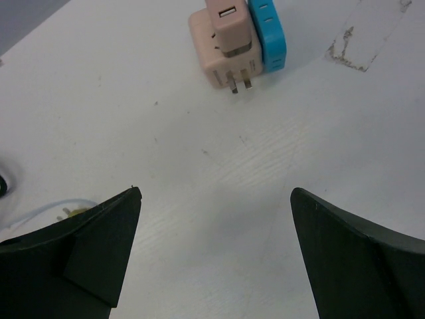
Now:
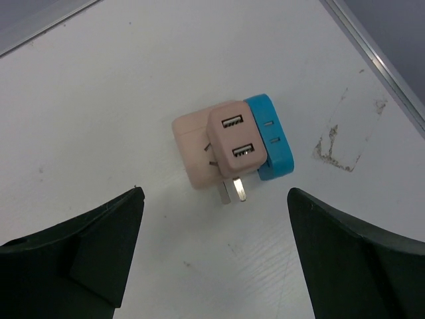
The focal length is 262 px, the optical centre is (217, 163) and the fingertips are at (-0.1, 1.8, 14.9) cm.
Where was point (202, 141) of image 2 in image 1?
[209, 30]
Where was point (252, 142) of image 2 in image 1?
[235, 5]
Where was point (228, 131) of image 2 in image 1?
out of view
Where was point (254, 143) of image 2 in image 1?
[237, 6]
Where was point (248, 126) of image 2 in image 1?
out of view
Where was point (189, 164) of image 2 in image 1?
[200, 51]
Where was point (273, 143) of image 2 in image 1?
[266, 22]
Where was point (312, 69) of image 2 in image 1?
out of view
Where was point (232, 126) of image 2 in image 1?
out of view
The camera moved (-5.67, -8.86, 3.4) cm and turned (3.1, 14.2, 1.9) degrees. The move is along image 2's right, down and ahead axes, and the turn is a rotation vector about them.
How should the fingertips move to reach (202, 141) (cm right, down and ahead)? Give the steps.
In image 1: (209, 30)
Lens distortion: small
Without the rotation = (209, 30) rotated by (-3.1, -14.2, -1.9) degrees = (139, 44)
Disparity in y = 44 - 141 = -97 px
Pixels from centre = 44 - 163 = -119 px
Depth = (focal length × move down - pixels from centre × move ahead) / disparity = (262 × (-8.86) - (-119) × 3.4) / (-97) = (-2321.32 - (-404.6)) / (-97) = -1916.72 / (-97) = 19.8 cm
Right of the camera = (x - centre x) × depth / focal length = (202 - 217) × 19.8 / 262 = -1.1 cm
Down from the camera = (y - centre y) × depth / focal length = (141 - 163) × 19.8 / 262 = -1.7 cm
From the fingertips = (right, down, depth) - fingertips = (-1.1, -1.7, 19.8) - (-0.1, 1.8, 14.9) = (-1.0, -3.5, 4.9) cm
Between the fingers? no
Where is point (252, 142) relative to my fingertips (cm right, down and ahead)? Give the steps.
In image 1: (235, 5)
Lens distortion: small
Without the rotation = (235, 5) rotated by (-3.1, -14.2, -1.9) degrees = (165, 22)
Disparity in y = 22 - 142 = -120 px
Pixels from centre = 22 - 163 = -141 px
Depth = (focal length × move down - pixels from centre × move ahead) / disparity = (262 × (-8.86) - (-141) × 3.4) / (-120) = (-2321.32 - (-479.4)) / (-120) = -1841.92 / (-120) = 15.3 cm
Right of the camera = (x - centre x) × depth / focal length = (252 - 217) × 15.3 / 262 = 2.0 cm
Down from the camera = (y - centre y) × depth / focal length = (142 - 163) × 15.3 / 262 = -1.2 cm
From the fingertips = (right, down, depth) - fingertips = (2.0, -1.2, 15.3) - (-0.1, 1.8, 14.9) = (2.1, -3.0, 0.4) cm
Between the fingers? no
